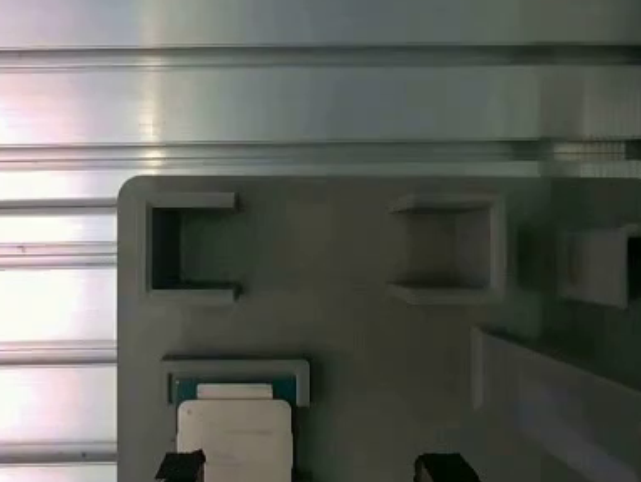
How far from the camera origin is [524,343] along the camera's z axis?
23.7 cm

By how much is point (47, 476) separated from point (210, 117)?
0.159m

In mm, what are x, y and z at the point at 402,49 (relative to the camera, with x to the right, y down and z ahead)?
(33, -79, 272)

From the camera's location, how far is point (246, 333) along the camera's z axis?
0.261 m

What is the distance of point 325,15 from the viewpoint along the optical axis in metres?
0.268

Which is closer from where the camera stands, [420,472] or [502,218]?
[420,472]

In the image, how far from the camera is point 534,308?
0.273m

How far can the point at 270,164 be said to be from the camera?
26.9 centimetres

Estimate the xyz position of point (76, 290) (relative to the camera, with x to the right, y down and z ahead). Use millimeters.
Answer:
(-99, 20, 261)

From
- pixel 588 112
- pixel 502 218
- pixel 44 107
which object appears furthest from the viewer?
pixel 588 112

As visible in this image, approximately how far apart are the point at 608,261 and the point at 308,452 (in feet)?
0.436

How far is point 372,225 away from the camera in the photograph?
265 millimetres

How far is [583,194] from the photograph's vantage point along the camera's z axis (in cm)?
27.3

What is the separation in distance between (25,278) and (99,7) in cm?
11.4

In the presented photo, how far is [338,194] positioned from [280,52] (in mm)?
63

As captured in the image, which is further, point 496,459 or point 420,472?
point 496,459

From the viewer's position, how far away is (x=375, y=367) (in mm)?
266

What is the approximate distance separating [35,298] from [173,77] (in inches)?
4.14

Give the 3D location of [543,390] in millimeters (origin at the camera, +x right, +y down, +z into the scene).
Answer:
(68, 46, 209)

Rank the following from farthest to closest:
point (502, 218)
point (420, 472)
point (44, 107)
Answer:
point (44, 107) > point (502, 218) > point (420, 472)

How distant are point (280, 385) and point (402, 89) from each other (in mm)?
128

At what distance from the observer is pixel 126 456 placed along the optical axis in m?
0.257
